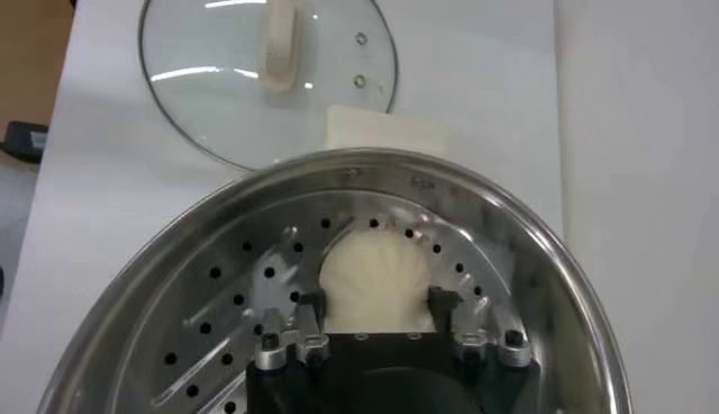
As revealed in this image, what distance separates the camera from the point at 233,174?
1.279ft

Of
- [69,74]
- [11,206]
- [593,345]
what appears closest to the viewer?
[593,345]

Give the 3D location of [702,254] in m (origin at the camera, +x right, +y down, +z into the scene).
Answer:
(0.477, 0.057, 0.514)

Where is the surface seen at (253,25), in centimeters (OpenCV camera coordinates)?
(-12.5, -21.5, 42.1)

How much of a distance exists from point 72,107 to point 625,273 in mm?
663

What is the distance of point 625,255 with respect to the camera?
48.2 centimetres

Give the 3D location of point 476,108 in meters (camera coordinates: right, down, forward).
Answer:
(0.148, -0.136, 0.478)

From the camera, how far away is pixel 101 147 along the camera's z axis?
1.189ft

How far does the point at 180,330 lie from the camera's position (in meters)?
0.237

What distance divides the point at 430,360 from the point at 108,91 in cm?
40.6

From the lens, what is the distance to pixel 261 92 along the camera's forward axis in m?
0.410

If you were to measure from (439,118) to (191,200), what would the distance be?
303 mm

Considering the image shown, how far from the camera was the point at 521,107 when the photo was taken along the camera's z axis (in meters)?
0.496

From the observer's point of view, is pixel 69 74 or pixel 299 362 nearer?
pixel 299 362

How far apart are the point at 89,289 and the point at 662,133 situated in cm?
72.8

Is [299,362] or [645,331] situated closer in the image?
[299,362]

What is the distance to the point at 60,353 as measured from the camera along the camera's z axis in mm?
327

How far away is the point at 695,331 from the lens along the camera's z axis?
1.601 ft

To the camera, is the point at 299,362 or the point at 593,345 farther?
the point at 593,345

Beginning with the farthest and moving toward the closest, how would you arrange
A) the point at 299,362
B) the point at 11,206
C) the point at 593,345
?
the point at 11,206
the point at 593,345
the point at 299,362

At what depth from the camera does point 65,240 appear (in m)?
0.342

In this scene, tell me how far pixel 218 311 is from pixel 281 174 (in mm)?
100

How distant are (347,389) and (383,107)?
367 millimetres
